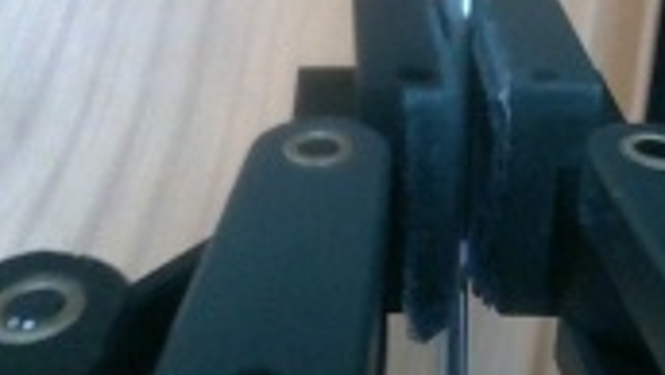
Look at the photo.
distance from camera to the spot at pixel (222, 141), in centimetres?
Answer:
Close to 15.6 centimetres.
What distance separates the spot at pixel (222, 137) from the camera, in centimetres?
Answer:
15.6 centimetres or so.
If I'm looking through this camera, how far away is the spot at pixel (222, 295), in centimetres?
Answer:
6.3 centimetres from the camera.
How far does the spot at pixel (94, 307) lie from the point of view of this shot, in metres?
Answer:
The depth is 0.065 metres.
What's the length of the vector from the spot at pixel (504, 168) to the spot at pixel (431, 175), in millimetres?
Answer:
My estimate is 8 millimetres.
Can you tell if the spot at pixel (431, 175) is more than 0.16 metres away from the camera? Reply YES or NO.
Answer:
NO
